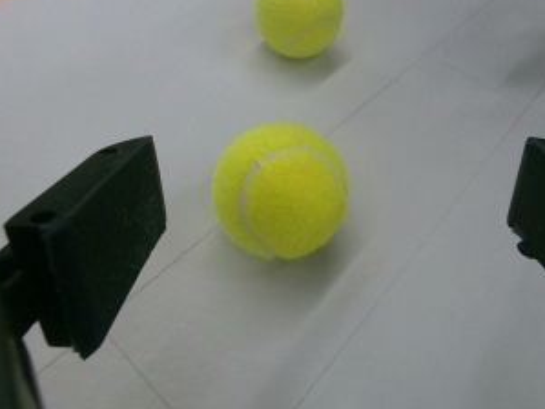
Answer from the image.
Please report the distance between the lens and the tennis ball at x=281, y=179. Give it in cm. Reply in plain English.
I'd say 16.7cm.
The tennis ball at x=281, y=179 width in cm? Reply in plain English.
That'd be about 6.2cm.
